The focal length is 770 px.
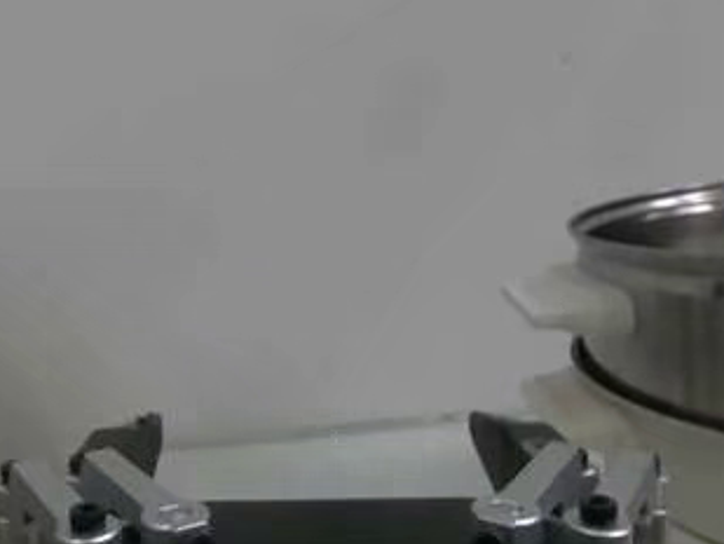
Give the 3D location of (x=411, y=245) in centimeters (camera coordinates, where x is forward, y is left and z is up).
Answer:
(72.8, -4.4, 2.6)

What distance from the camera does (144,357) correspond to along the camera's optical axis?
74.0cm

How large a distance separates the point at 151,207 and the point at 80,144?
0.295 feet

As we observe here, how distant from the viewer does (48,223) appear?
716 millimetres

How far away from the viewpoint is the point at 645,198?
51.3 centimetres

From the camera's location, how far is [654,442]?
0.37m

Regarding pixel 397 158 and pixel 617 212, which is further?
pixel 397 158

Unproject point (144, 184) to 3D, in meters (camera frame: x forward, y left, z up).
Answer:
(0.712, 0.208, 0.083)

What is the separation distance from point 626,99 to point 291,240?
0.33 m

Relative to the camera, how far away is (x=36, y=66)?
0.69 metres

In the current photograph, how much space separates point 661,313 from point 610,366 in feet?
0.20

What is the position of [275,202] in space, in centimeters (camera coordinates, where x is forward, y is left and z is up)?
(71.9, 8.3, 6.5)

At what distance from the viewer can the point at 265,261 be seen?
28.65 inches

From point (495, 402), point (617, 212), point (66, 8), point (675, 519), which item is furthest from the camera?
point (495, 402)

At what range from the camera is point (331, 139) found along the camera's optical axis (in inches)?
27.93

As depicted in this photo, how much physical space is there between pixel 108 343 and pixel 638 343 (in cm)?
52.7

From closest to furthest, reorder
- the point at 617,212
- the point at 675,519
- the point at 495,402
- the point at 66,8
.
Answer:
the point at 675,519 → the point at 617,212 → the point at 66,8 → the point at 495,402

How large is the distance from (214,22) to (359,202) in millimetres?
213

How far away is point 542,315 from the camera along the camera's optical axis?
372 millimetres

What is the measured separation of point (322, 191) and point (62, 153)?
0.25 meters

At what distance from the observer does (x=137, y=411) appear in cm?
74.9

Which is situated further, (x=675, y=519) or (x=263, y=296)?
(x=263, y=296)

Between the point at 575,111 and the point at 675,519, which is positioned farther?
the point at 575,111
